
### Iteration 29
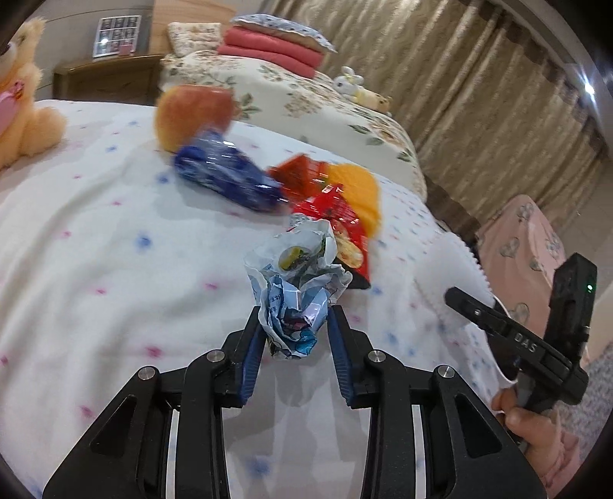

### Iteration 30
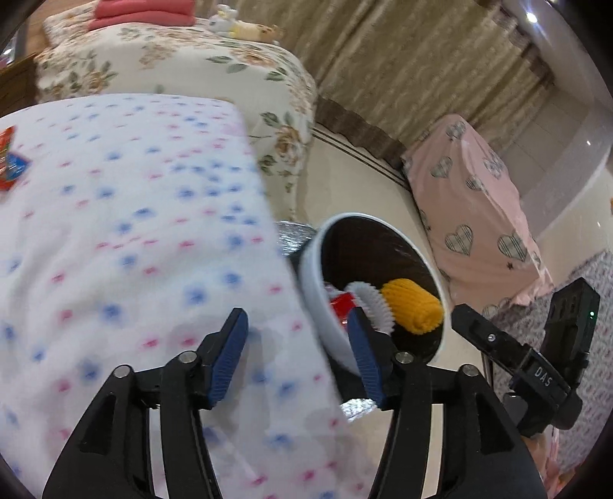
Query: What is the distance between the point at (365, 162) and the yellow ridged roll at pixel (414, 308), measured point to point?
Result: 171.8 cm
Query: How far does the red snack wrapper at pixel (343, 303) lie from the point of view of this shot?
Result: 24.4 cm
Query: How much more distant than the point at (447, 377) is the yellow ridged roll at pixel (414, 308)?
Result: 18.1 cm
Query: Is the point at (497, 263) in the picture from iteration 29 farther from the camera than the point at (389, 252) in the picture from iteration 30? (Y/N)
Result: Y
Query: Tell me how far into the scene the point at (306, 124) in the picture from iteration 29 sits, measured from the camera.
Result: 82.4 cm
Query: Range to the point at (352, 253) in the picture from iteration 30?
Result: 32.9 cm
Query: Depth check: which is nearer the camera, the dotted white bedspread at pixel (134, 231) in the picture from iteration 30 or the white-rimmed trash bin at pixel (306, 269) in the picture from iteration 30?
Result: The dotted white bedspread
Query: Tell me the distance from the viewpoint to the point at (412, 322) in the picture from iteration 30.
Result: 24.6 cm
